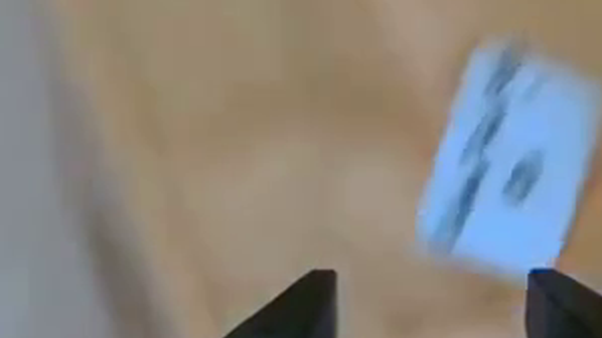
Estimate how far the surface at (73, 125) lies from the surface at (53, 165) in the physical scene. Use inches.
Roughly 0.5 in

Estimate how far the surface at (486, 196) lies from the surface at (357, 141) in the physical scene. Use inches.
Roughly 1.5 in

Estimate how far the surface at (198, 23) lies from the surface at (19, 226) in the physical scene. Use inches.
Roughly 3.2 in

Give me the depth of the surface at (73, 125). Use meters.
Roughly 0.197 m

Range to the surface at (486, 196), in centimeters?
Roughly 17.0 cm

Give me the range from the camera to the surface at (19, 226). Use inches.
Roughly 8.0 in

